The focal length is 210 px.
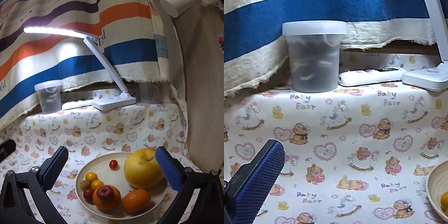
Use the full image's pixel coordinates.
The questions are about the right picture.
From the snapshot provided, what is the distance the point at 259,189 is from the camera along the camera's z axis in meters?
0.090

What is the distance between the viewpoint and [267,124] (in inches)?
11.77

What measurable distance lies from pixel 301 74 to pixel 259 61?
0.225 ft

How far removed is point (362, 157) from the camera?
33.6 cm

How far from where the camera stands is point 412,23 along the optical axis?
1.261ft

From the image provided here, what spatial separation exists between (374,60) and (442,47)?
0.144 m

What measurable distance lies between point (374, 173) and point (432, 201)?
123 millimetres

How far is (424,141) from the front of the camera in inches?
13.57

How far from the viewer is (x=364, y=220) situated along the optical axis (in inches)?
9.55

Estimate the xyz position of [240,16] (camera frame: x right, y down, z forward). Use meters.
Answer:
(-0.134, -0.121, 0.234)

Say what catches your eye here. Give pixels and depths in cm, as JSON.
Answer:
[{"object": "bear-print cloth", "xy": [337, 146], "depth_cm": 32.6}, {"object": "white lamp", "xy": [432, 76], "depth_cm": 31.8}, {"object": "frosted plastic tub", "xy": [314, 56], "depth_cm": 29.4}]

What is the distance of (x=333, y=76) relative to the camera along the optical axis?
322mm

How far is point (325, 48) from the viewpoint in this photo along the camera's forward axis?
0.293m

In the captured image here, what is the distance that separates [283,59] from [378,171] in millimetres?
246

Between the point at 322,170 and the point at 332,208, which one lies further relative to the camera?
the point at 322,170

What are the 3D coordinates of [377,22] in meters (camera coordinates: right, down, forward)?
(0.068, -0.149, 0.315)

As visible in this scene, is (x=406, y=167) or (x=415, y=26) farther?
(x=415, y=26)

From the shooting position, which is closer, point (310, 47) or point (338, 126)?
point (310, 47)
